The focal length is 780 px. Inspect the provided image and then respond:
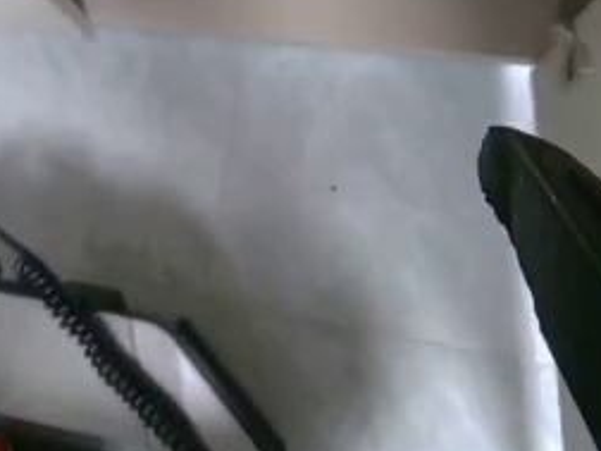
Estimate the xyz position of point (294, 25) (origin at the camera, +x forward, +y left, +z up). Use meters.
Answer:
(0.644, 0.006, 0.165)

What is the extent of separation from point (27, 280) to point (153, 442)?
0.149m

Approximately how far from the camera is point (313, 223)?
2.502 ft

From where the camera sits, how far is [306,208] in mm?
764

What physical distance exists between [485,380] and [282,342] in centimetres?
17.8

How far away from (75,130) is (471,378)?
446mm

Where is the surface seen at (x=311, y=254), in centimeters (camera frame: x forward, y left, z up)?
(76.1, -0.6, -2.6)

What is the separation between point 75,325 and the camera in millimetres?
530

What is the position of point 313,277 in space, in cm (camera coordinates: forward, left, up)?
(75.9, -0.8, -4.8)

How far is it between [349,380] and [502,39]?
1.075 feet

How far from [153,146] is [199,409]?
332 millimetres

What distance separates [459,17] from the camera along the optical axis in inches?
24.88

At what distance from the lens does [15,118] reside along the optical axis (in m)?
0.794

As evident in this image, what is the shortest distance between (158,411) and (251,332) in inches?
9.64

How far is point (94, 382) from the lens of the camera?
528 mm

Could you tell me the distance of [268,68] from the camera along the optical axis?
0.775 metres

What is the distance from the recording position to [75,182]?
2.573 feet

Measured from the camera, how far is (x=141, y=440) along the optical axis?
52.4 cm
